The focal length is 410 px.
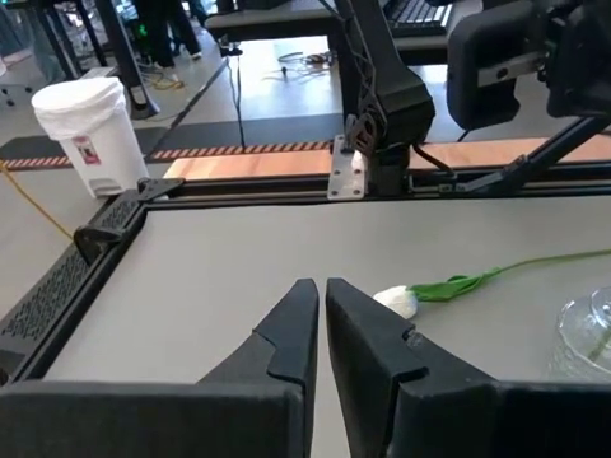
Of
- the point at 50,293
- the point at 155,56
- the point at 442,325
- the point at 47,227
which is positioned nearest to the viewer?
the point at 442,325

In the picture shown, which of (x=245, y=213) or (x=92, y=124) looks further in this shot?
(x=92, y=124)

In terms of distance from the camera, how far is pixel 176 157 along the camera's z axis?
257.6 cm

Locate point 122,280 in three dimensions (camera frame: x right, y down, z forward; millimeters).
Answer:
(-229, 65, 504)

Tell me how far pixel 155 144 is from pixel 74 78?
1.549 meters

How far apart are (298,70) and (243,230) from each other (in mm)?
3195

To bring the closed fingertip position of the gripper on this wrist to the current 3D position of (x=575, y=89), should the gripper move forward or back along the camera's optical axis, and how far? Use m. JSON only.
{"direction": "forward", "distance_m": 0.110}

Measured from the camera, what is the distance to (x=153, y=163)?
100.78 inches

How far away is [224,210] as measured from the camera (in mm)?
587

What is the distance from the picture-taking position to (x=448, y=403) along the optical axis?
0.046 metres

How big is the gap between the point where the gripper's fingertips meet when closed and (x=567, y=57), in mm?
195

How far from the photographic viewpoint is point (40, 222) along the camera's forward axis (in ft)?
7.231

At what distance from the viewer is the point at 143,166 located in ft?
7.643

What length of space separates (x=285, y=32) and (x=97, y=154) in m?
1.528

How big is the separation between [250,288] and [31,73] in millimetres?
5126

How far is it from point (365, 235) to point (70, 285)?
754 millimetres

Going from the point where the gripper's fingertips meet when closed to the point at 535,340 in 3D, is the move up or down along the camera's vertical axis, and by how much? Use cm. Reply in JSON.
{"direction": "down", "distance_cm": 8.0}

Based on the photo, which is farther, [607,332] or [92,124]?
[92,124]

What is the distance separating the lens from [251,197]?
0.597m

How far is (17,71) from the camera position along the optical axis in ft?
14.368

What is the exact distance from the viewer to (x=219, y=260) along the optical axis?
509mm

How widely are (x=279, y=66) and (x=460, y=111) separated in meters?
3.559

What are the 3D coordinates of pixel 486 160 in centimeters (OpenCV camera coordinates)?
(26.0, -9.8, 60.6)

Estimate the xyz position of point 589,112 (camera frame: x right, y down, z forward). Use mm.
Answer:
(149, -61, 224)

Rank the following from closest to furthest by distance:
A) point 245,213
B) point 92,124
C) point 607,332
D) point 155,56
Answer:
point 607,332 < point 245,213 < point 92,124 < point 155,56

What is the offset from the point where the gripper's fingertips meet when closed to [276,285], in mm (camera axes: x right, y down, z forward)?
(-37, 44, 355)

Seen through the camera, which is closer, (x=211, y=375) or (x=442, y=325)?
(x=211, y=375)
